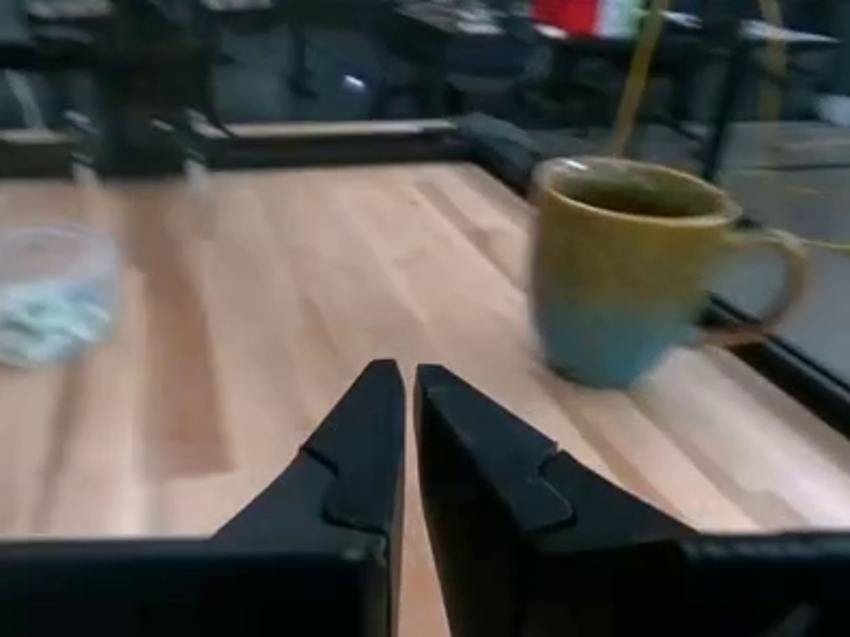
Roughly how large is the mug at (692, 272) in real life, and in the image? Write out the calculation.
Real size ≈ 14.4 cm
Edges: (530, 272), (805, 272)
Apparent size = 805 − 530 = 275 px
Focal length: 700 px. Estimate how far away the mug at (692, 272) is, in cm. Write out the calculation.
Depth = focal length × real size / apparent size = 700 × 14.4 / 275 = 36.7 cm
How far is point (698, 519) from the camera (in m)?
0.314
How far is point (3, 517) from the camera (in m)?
0.295
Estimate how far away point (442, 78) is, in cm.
277.1
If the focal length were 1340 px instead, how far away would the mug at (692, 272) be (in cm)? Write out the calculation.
Depth = focal length × real size / apparent size = 1340 × 14.4 / 275 = 70.2 cm
